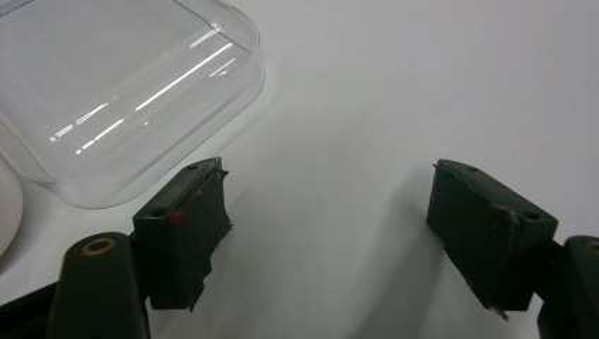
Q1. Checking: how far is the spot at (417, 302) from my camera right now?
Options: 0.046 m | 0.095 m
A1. 0.095 m

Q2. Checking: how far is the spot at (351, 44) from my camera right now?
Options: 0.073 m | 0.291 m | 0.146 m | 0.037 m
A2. 0.146 m

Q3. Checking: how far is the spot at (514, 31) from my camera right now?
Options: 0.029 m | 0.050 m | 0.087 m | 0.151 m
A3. 0.151 m

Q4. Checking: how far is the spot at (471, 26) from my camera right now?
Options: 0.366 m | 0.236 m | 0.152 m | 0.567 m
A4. 0.152 m

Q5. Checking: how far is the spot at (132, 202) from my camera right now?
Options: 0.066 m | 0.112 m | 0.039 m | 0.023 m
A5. 0.112 m

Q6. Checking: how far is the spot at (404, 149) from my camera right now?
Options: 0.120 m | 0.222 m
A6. 0.120 m

